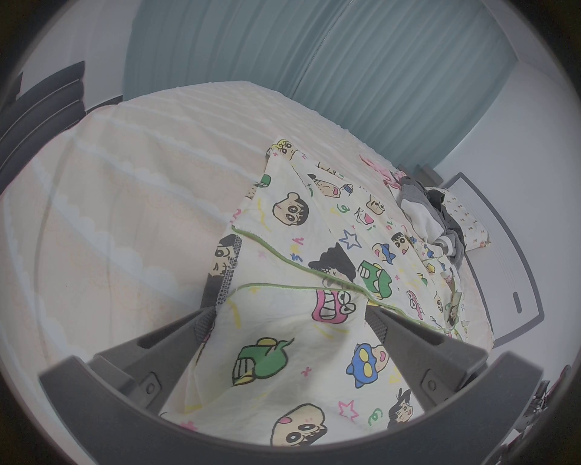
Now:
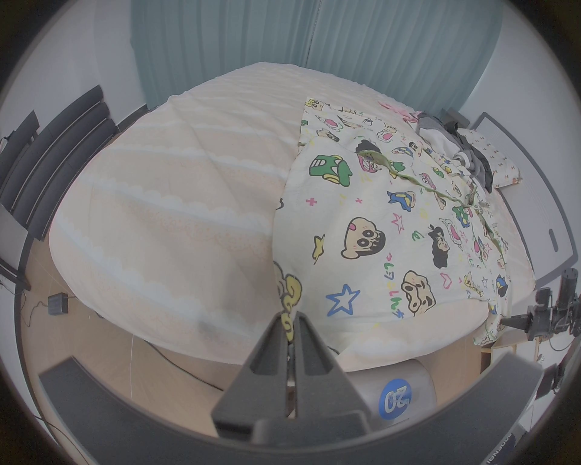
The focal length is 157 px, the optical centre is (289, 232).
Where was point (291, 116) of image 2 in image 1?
[210, 189]
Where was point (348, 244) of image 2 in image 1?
moved
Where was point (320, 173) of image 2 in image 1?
moved
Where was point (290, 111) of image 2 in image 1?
[216, 173]
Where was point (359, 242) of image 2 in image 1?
moved
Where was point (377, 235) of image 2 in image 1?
moved
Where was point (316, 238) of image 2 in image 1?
moved
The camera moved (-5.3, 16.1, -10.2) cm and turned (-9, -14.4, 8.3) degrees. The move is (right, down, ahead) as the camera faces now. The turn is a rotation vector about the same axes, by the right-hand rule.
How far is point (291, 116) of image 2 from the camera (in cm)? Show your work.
Match in image 1: (210, 189)
Lens distortion: too large to triangulate
Depth by eye ≈ 25.5 cm
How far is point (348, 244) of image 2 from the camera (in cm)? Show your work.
Match in image 1: it moved, so can't triangulate
Depth by eye ≈ 12.1 cm
